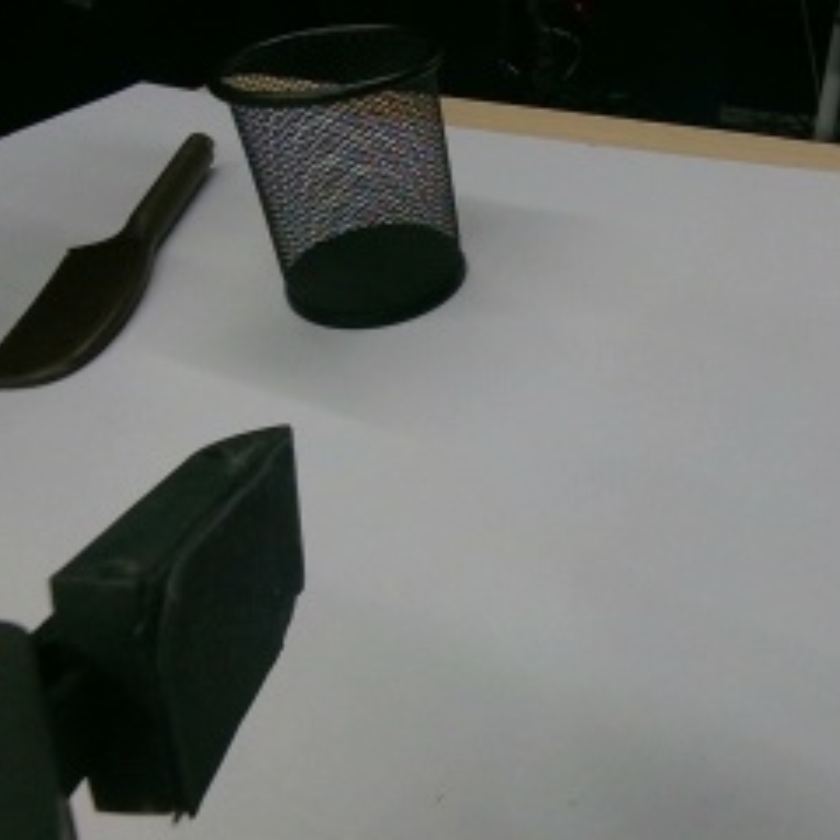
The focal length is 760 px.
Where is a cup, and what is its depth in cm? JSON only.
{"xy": [327, 92], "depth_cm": 25.7}
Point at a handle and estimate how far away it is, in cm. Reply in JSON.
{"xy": [155, 215], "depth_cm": 39.4}
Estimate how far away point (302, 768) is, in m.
0.184
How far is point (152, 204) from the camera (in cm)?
39.8
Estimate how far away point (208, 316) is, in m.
0.341
